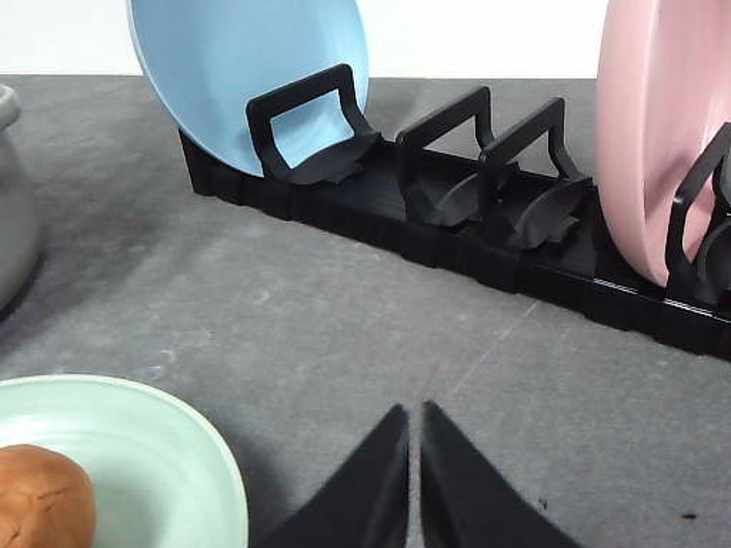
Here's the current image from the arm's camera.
1. Distance of the spot at (144, 276) from camera < 90 centimetres? Yes or no?
yes
2. Depth estimate for the spot at (554, 500), please. Measure in cm. Number only.
24.7
3. quick check: the spot at (691, 82) or the spot at (491, 370) closer to cam?
spot at (491, 370)
4. What's the camera's distance to the spot at (236, 533)? Measure in cm. Number only.
22.0
5. Where along the depth axis is the spot at (30, 24), counting from the camera? Measure in cm. Number only.
78.9
